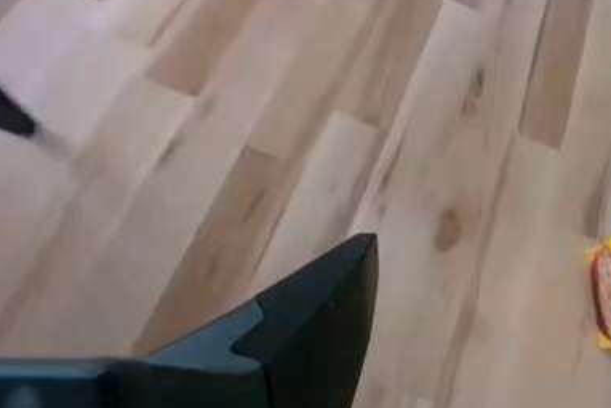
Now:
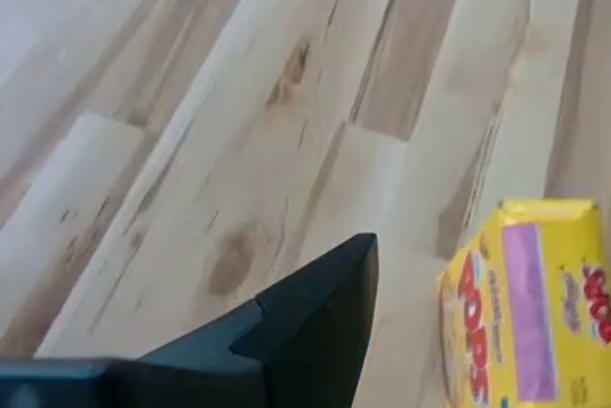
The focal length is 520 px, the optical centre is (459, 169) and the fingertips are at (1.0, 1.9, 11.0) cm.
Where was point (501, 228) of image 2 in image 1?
out of view
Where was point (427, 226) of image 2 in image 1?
[577, 213]
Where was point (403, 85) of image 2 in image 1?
[553, 105]
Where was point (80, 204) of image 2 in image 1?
[340, 180]
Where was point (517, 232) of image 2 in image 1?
out of view
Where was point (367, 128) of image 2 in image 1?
[530, 137]
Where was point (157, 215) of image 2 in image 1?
[393, 192]
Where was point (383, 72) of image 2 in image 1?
[538, 93]
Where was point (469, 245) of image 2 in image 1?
out of view
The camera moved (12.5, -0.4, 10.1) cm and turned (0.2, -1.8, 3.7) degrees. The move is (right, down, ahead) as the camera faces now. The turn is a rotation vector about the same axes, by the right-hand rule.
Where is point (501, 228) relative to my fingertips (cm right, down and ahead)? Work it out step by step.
In image 1: out of view, so can't triangulate
Depth ~ 17.7 cm
Right of the camera = (x - centre x) * depth / focal length = (501 - 459) * 17.7 / 520 = 1.4 cm
Down from the camera = (y - centre y) * depth / focal length = (228 - 169) * 17.7 / 520 = 2.0 cm
From the fingertips = (right, down, depth) - fingertips = (1.4, 2.0, 17.7) - (1.0, 1.9, 11.0) = (0.4, 0.1, 6.7) cm
Between the fingers? no
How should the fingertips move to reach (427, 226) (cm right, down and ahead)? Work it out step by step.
In image 1: (577, 213)
Lens distortion: small
With the camera's turn undone = (577, 213) rotated by (-0.2, 1.8, -3.7) degrees = (597, 207)
Disparity in x = 597 - 427 = 170 px
Pixels from centre = 597 - 459 = 138 px
Depth = (focal length * move right - pixels from centre * move ahead) / disparity = (520 * 12.5 - 138 * 10.1) / 170 = (6500 - 1393.8) / 170 = 5106.2 / 170 = 30.0 cm
Right of the camera = (x - centre x) * depth / focal length = (427 - 459) * 30.0 / 520 = -1.8 cm
Down from the camera = (y - centre y) * depth / focal length = (226 - 169) * 30.0 / 520 = 3.3 cm
From the fingertips = (right, down, depth) - fingertips = (-1.8, 3.3, 30.0) - (1.0, 1.9, 11.0) = (-2.8, 1.4, 19.0) cm
Between the fingers? no
